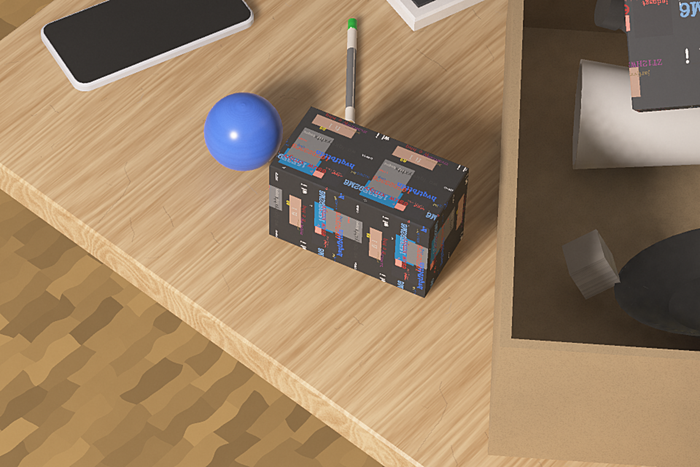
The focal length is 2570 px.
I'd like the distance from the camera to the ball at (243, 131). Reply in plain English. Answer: Somewhere near 1.82 meters.
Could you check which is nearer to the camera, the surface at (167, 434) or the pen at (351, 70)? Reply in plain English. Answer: Going with the pen at (351, 70).
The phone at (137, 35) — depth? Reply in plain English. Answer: That's 1.93 meters.
